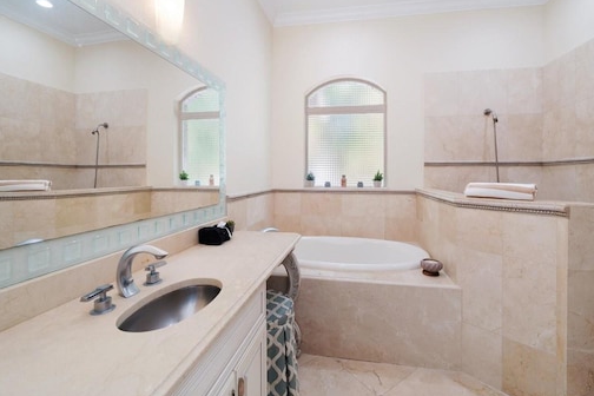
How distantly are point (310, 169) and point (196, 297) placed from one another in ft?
6.88

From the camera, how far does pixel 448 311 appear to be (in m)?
1.60

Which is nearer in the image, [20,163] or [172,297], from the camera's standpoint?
[20,163]

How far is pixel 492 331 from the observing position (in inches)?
59.1

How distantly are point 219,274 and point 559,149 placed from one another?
9.79ft

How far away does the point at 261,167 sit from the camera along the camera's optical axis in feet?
8.33

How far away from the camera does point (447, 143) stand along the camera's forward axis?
2492 millimetres

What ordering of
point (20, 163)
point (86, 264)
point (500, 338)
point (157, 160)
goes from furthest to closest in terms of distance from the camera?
point (500, 338)
point (157, 160)
point (86, 264)
point (20, 163)

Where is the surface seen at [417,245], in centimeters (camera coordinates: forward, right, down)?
(247, 120, 45)

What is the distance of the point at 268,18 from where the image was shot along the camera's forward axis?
8.43 ft

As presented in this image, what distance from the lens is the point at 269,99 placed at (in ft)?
8.98

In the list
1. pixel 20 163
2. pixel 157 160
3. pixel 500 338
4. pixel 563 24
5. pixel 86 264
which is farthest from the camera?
pixel 563 24

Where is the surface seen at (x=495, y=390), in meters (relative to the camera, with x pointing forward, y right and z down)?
(1.50, 1.16, 1.11)

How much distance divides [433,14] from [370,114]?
1.16 m

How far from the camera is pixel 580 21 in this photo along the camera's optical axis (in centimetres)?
187

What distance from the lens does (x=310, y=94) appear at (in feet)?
9.27

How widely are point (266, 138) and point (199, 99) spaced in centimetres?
123

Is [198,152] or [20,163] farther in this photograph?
[198,152]

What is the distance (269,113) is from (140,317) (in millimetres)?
2301

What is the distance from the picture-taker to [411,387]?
1533 millimetres

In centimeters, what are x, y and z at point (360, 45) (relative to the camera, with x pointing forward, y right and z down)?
(258, 69, -166)

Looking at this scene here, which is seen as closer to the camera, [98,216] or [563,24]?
[98,216]

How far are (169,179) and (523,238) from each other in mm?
1917
